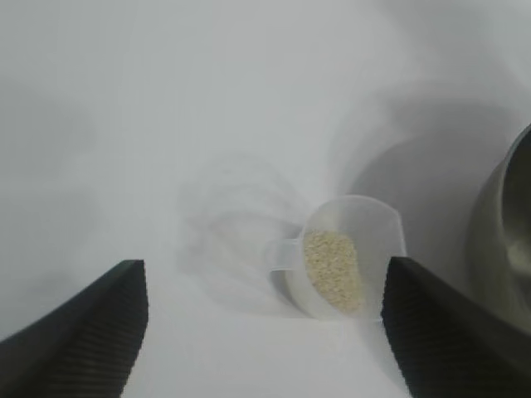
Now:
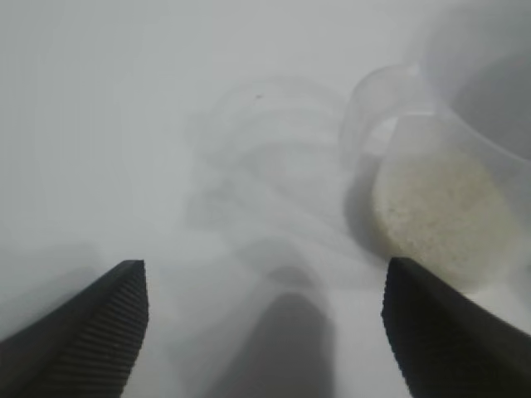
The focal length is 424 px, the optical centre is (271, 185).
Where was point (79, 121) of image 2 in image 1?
[96, 179]
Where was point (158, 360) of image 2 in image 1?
[151, 350]
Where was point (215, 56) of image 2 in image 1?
[195, 123]
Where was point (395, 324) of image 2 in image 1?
on the gripper
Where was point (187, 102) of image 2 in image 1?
[172, 165]
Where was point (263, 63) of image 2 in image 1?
[230, 131]
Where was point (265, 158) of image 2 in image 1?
[224, 216]
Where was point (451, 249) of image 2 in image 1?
[317, 310]
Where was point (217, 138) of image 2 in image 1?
[192, 197]
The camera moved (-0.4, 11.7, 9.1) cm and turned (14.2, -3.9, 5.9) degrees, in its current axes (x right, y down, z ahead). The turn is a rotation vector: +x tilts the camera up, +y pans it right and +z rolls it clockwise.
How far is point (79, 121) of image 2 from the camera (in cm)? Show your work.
In image 1: (96, 179)
Lens distortion: small
Without the rotation = (96, 179) rotated by (-14.2, 3.9, -5.9) degrees = (130, 302)
Disparity in y = 302 - 121 = 181 px
Pixels from centre = 302 - 185 = 117 px
Depth = (focal length * move down - pixels from centre * move ahead) / disparity = (424 * 11.7 - 117 * 9.1) / 181 = (4960.8 - 1064.7) / 181 = 3896.1 / 181 = 21.5 cm
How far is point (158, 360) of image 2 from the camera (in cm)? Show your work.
In image 1: (151, 350)
Lens distortion: small
Without the rotation = (151, 350) rotated by (-14.2, 3.9, -5.9) degrees = (192, 495)
Disparity in y = 495 - 360 = 135 px
Pixels from centre = 495 - 185 = 310 px
Depth = (focal length * move down - pixels from centre * move ahead) / disparity = (424 * 11.7 - 310 * 9.1) / 135 = (4960.8 - 2821) / 135 = 2139.8 / 135 = 15.9 cm
